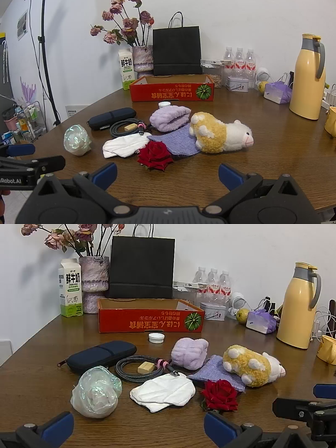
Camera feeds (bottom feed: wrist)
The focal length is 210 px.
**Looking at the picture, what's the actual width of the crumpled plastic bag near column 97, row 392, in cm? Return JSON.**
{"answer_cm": 5.5}

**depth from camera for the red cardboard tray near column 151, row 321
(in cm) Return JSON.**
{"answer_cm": 59.0}

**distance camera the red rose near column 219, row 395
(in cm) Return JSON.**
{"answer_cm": 27.4}

